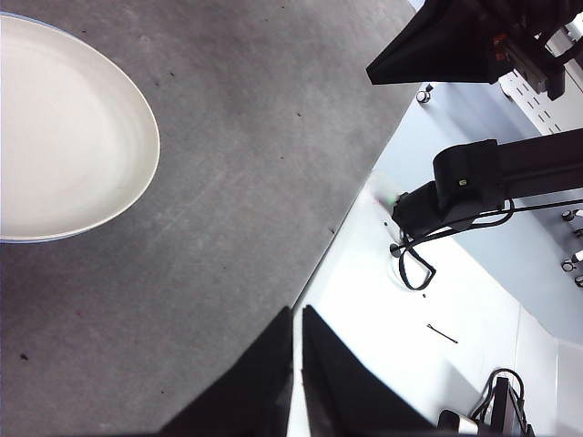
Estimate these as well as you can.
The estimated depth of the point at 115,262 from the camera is 13.3 inches.
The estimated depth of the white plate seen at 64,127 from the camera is 13.6 inches.
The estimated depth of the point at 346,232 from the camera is 19.9 inches.
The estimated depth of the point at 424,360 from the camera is 19.6 inches.
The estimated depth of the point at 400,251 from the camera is 21.5 inches.
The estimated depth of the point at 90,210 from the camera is 12.6 inches.
